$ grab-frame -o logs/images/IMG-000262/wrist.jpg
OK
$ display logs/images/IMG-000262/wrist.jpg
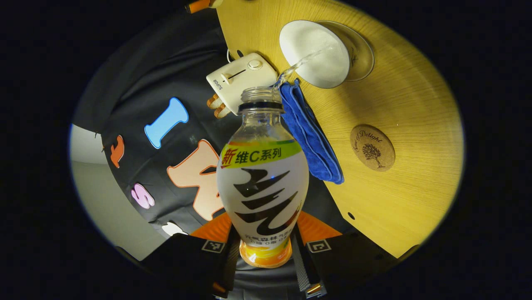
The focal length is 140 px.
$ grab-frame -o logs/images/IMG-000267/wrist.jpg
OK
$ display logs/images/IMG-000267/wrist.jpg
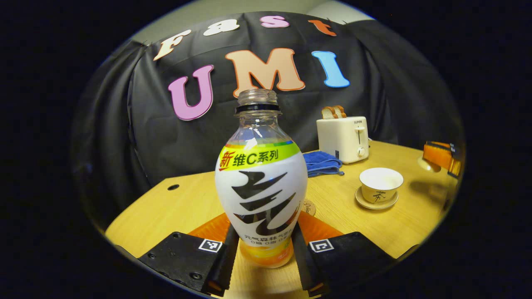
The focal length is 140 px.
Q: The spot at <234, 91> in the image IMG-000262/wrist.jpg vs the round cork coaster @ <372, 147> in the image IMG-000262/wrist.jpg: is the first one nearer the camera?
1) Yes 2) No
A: 2
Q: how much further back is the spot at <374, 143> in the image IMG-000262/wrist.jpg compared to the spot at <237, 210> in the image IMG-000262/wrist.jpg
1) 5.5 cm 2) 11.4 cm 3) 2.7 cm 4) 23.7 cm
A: 2
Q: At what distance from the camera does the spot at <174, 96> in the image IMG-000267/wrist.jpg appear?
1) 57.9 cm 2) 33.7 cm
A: 1
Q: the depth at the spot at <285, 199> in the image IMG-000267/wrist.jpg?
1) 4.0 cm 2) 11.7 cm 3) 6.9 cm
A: 3
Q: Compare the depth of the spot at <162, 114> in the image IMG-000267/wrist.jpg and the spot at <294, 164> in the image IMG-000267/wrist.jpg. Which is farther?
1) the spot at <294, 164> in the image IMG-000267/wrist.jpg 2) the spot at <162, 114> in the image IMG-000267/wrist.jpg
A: 2
